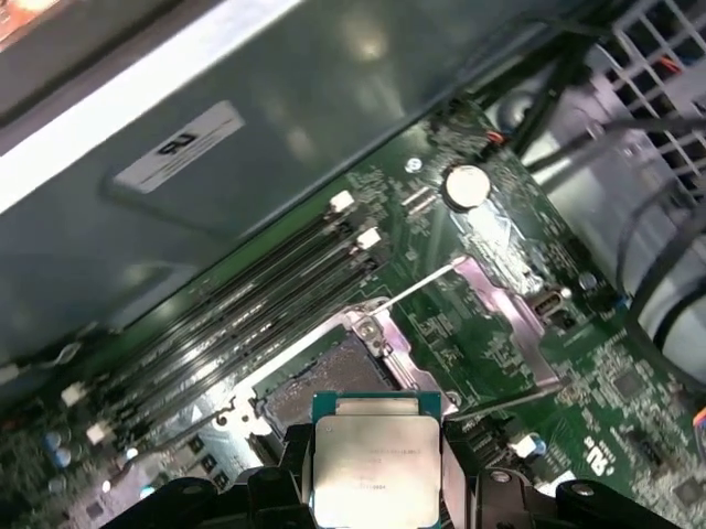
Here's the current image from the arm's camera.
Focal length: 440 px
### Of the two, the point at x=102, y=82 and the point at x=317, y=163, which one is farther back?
point at x=317, y=163

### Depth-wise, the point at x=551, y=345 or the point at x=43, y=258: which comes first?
point at x=43, y=258

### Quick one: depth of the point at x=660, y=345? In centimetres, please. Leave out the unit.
21

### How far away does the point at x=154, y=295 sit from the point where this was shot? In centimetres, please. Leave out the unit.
20

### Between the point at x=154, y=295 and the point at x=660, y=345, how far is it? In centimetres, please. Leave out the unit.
24

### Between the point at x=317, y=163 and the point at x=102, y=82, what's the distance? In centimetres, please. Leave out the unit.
12

